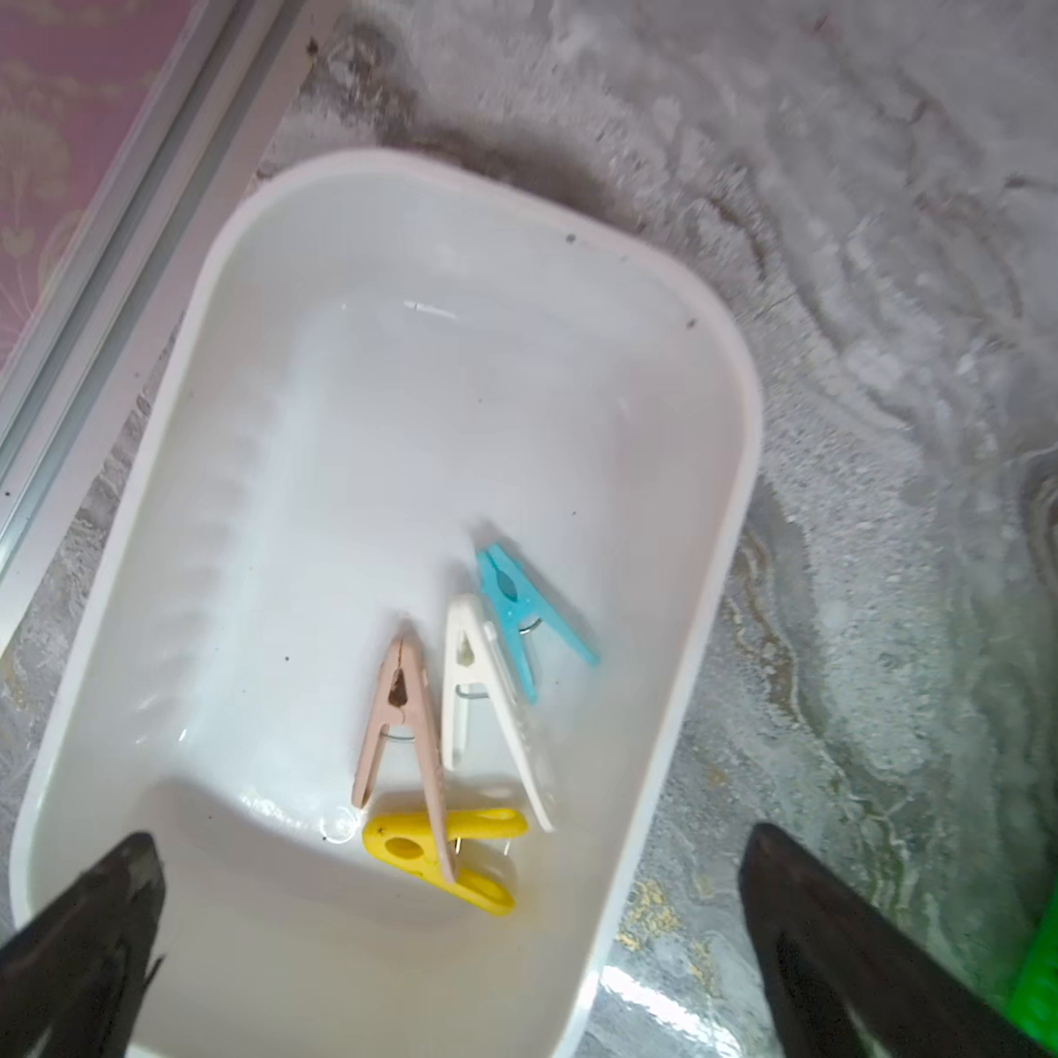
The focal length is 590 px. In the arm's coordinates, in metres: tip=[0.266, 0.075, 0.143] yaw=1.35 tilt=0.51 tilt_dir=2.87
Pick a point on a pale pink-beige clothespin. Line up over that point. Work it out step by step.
Pale pink-beige clothespin: at (404, 692)
Spot straight below the gripper: (445, 678)
Error right in the image ≈ -0.015 m
Error up in the image ≈ -0.005 m
Image right, in the arm's axes = (cos(yaw), sin(yaw)) = (cos(1.35), sin(1.35)) = (0.219, 0.976)
Image up, in the arm's axes = (-sin(yaw), cos(yaw)) = (-0.976, 0.219)
Move = error right × image right + error up × image up = -0.015 × (0.219, 0.976) + (-0.005) × (-0.976, 0.219) = (0.002, -0.016) m
Target = tip + move = (0.266, 0.075) + (0.002, -0.016) = (0.268, 0.059) m
Length of the move = √(0.002² + (-0.016)²) = 0.016 m
Lined up before moving (within 0.02 m)? 0.016 < 0.02, so yes
